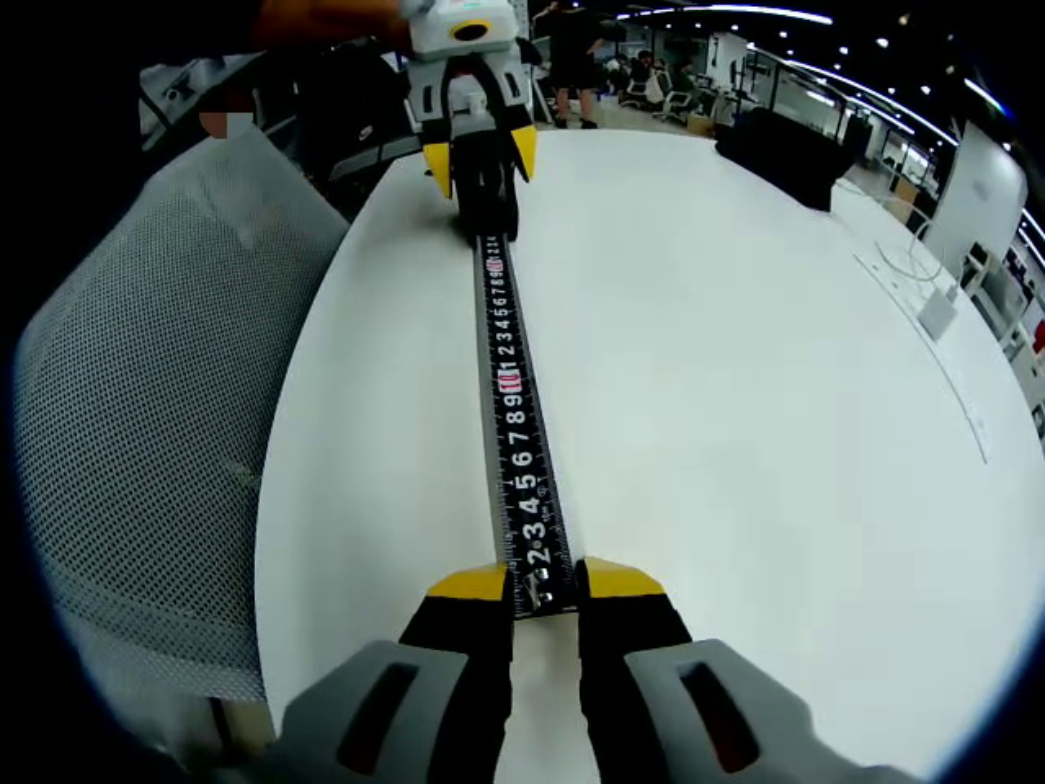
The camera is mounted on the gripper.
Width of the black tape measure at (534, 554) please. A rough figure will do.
~2 centimetres.

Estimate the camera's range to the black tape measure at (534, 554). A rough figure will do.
~12 centimetres.

